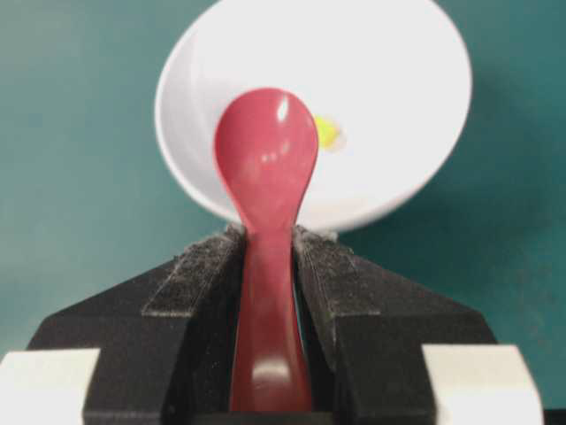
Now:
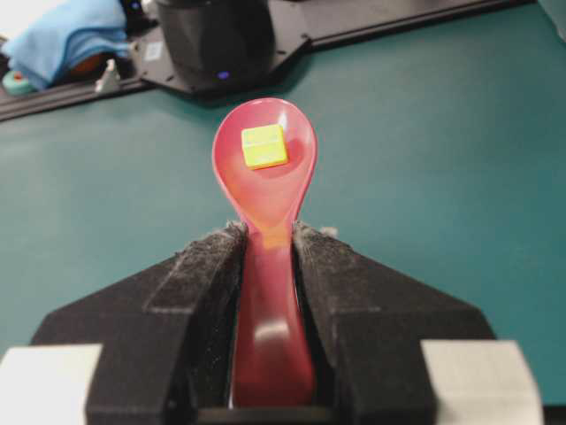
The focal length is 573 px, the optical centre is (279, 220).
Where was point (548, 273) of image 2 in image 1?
out of view
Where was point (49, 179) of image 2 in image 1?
out of view
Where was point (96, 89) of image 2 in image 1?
out of view
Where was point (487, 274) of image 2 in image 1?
[530, 17]
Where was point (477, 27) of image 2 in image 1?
out of view
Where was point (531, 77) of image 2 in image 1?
out of view
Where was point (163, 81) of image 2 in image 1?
out of view
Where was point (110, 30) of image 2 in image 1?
out of view
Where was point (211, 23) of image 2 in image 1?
out of view
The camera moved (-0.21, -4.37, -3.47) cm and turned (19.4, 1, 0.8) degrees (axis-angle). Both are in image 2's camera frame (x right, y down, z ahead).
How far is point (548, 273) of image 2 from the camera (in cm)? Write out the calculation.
Same point in image 1: out of view, so can't triangulate
Depth ≈ 42.1 cm
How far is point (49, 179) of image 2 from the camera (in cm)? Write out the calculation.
Same point in image 1: out of view, so can't triangulate
Depth ≈ 59.0 cm
